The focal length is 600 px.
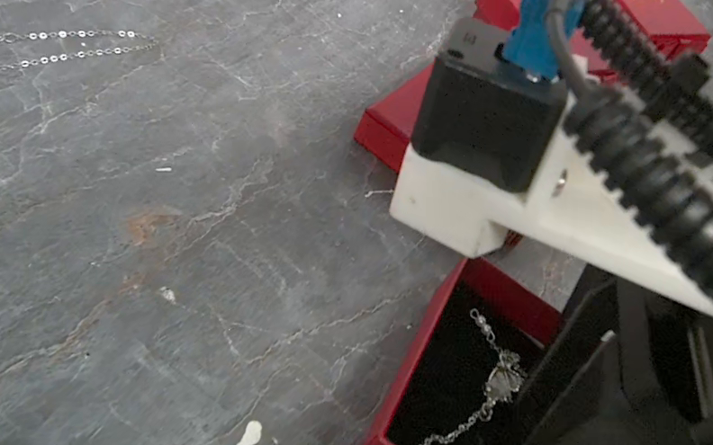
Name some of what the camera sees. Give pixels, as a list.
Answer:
- silver necklace (499, 379)

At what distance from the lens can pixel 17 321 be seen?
0.662 feet

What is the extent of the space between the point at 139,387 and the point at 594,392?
136 mm

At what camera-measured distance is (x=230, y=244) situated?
0.786 ft

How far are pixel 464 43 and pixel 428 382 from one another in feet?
0.420

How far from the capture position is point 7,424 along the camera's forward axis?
18.6 cm

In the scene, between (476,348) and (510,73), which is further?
(476,348)

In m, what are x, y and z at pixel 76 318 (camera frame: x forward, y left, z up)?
(0.207, 0.087, -0.027)

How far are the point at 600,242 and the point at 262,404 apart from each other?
125mm

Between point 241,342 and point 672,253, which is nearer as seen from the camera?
point 672,253

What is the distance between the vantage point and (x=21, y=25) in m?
0.268

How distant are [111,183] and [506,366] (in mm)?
164

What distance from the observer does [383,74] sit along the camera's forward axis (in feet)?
1.078

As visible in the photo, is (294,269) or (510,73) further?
(294,269)

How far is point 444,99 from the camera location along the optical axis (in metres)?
0.133

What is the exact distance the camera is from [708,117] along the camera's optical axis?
0.418 ft

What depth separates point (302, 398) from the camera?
21.5 cm

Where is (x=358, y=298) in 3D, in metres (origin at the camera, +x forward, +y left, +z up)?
(0.244, -0.002, -0.027)
